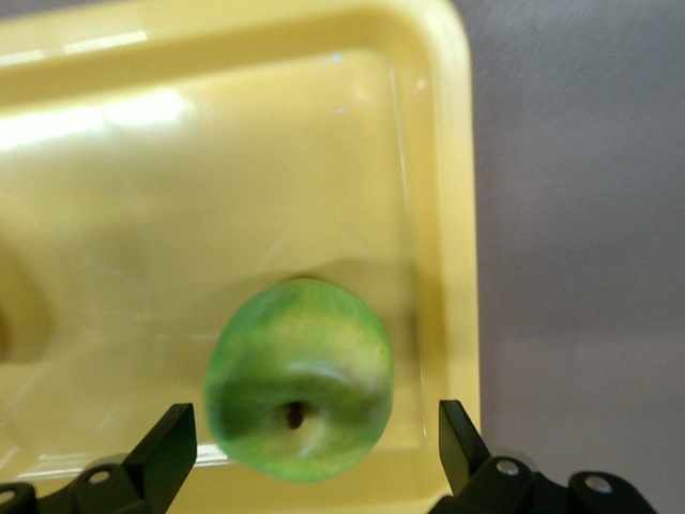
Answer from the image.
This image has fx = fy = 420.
In order to be centred horizontally, the tray @ [214, 161] would have to be shifted to the right.
In image terms, the vertical direction the tray @ [214, 161] must move to reach the apple is down.
